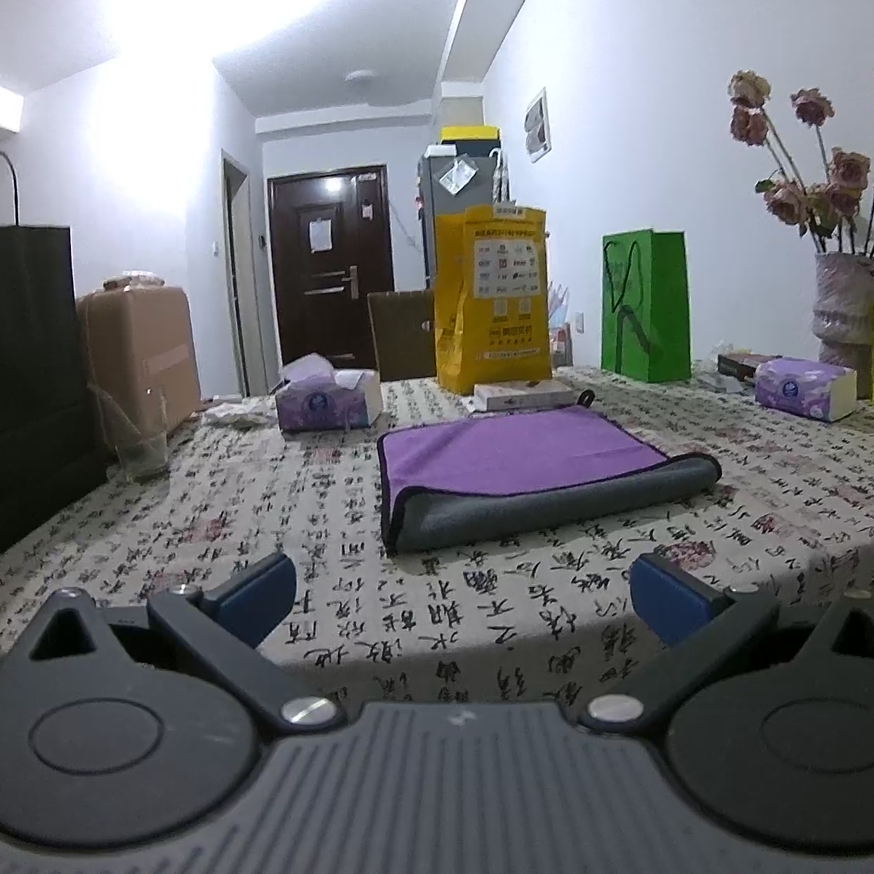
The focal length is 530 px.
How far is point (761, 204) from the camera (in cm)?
99.5
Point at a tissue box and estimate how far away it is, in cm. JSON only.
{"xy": [816, 390], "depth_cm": 59.2}
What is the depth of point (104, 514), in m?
0.454
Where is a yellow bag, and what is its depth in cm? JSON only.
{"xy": [492, 336], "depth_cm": 83.7}
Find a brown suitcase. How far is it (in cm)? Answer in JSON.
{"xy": [137, 339], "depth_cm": 59.0}
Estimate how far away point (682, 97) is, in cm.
117.6
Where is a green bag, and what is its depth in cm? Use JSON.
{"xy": [644, 342], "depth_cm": 87.7}
